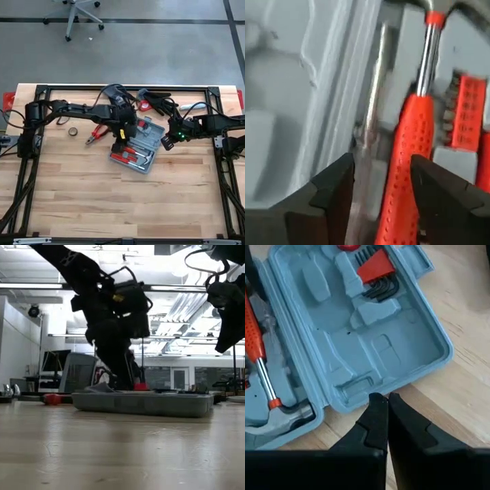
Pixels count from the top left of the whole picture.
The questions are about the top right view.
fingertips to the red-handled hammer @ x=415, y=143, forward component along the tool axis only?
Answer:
The red-handled hammer @ x=415, y=143: 0.02m.
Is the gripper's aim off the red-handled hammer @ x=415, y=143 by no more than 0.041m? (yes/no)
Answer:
yes
